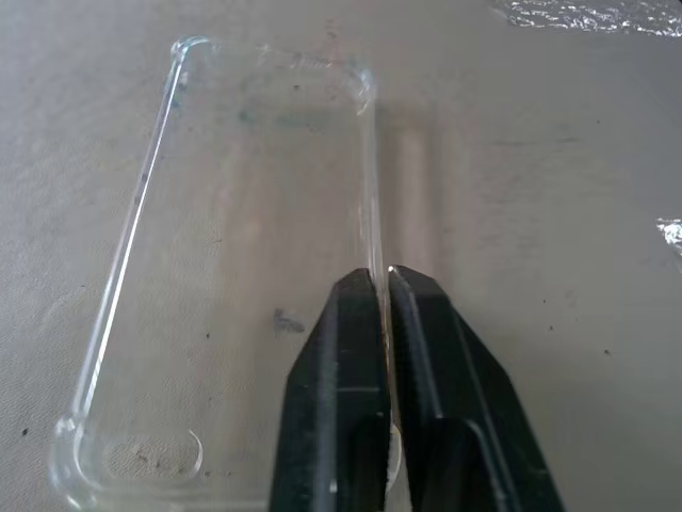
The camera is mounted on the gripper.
> Pixel (203, 489) nearer to the lens than pixel (212, 195)?
Yep
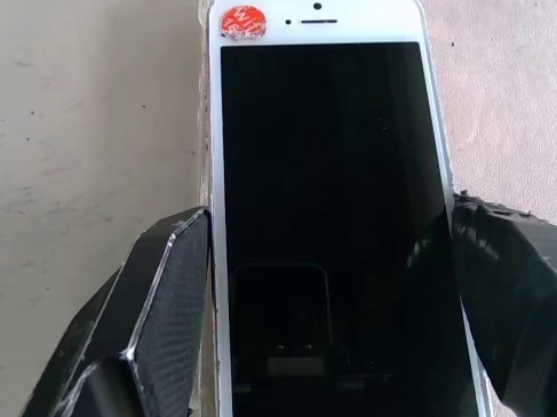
> Pixel (235, 352) nearer to the lens than pixel (528, 53)?
Yep
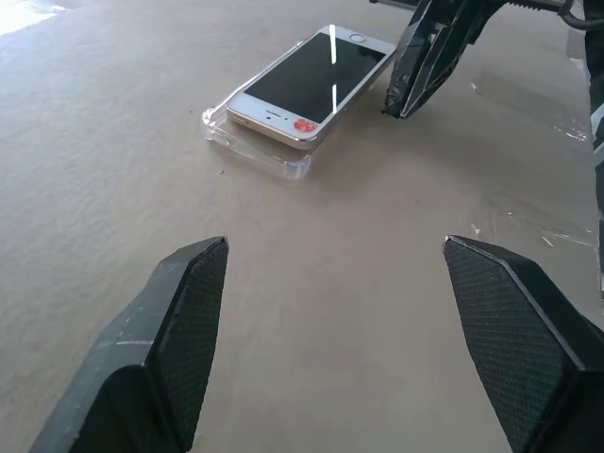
> Pixel (572, 191) nearer to the lens than pixel (244, 223)?
Nope
